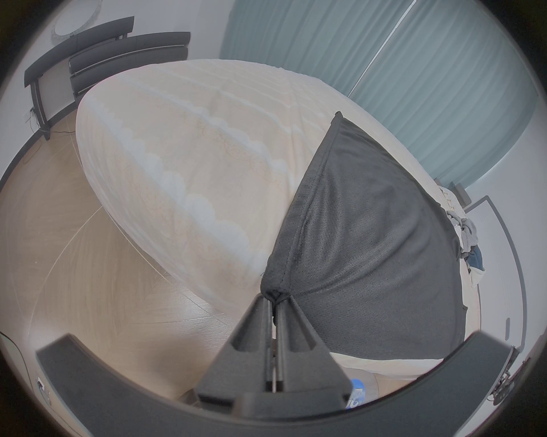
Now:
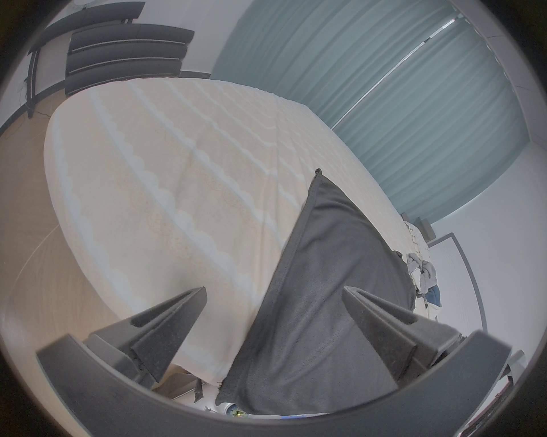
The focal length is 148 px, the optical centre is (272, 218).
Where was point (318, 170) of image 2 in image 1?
[337, 112]
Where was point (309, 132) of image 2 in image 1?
[323, 93]
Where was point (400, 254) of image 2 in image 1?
[437, 204]
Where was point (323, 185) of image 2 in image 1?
[344, 122]
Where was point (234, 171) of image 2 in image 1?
[257, 103]
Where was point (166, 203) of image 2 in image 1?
[200, 113]
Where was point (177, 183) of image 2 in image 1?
[208, 105]
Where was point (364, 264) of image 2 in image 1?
[401, 192]
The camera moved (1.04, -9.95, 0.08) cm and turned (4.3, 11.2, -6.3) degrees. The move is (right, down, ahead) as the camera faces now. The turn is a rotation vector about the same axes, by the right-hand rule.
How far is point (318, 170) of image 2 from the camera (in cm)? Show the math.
Match in image 1: (337, 112)
Lens distortion: too large to triangulate
Depth by eye ≈ 34.7 cm
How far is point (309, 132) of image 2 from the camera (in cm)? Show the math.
Match in image 1: (323, 93)
Lens distortion: too large to triangulate
Depth by eye ≈ 54.3 cm
